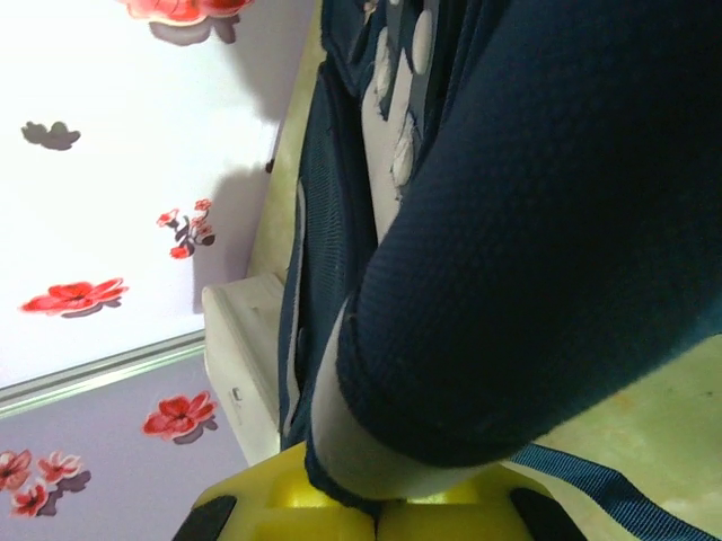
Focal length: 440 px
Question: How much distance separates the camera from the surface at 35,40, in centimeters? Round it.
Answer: approx. 33 centimeters

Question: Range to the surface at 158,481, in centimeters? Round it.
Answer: approx. 68 centimeters

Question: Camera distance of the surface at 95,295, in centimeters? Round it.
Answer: approx. 59 centimeters

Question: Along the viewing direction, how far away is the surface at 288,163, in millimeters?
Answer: approx. 500 millimeters

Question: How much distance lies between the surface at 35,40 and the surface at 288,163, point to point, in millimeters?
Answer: approx. 242 millimeters

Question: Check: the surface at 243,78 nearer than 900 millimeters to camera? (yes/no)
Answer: yes

